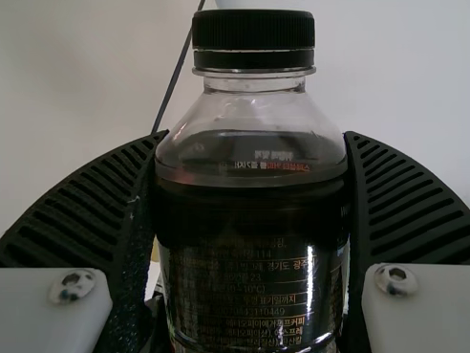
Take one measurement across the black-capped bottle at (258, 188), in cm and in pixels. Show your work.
Actual size: about 5.3 cm
Endpoints: (154, 188), (348, 188)
Size in the image = 348 - 154 = 194 px
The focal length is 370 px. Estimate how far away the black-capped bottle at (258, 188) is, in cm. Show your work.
Distance = focal length * actual size / size in the image = 370 * 5.3 / 194 = 10.1 cm
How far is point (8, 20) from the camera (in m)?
0.288
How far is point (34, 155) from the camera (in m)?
0.361
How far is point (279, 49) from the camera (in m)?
0.100
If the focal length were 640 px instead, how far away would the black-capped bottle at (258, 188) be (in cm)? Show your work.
Distance = focal length * actual size / size in the image = 640 * 5.3 / 194 = 17.5 cm
